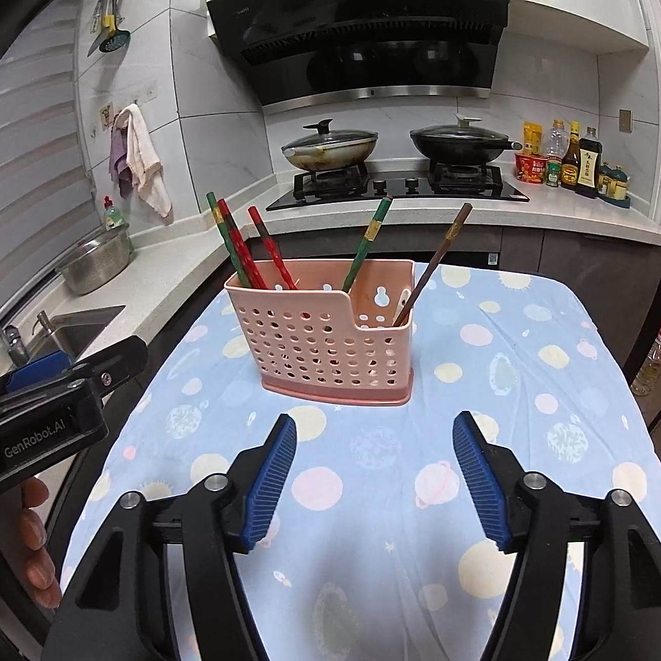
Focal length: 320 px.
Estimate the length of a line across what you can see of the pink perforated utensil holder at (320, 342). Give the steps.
Real span: about 15.7 cm
Edge pixels: (318, 400), (319, 259)
Span in pixels = sqrt((319 - 318)^2 + (400 - 259)^2) = 141 px
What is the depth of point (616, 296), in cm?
78.2
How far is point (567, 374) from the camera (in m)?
0.35
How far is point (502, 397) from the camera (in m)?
0.33
